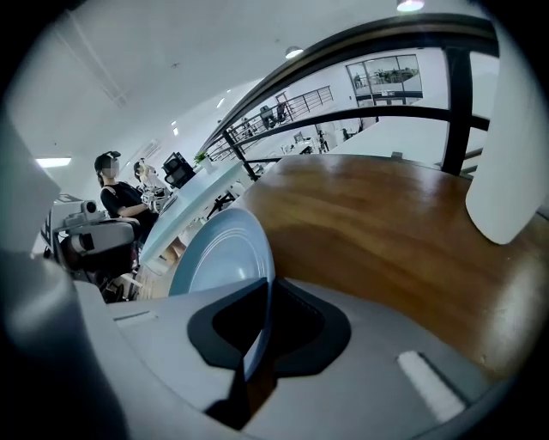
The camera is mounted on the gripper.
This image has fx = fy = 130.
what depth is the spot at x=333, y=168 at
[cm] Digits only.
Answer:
25.5
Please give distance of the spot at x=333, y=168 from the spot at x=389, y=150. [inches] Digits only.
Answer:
74.5
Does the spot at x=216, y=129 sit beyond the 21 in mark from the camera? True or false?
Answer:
true
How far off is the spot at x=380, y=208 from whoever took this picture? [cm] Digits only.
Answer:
14.9
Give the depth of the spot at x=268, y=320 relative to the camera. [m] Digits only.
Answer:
0.092
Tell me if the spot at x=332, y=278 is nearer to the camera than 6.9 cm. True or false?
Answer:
false
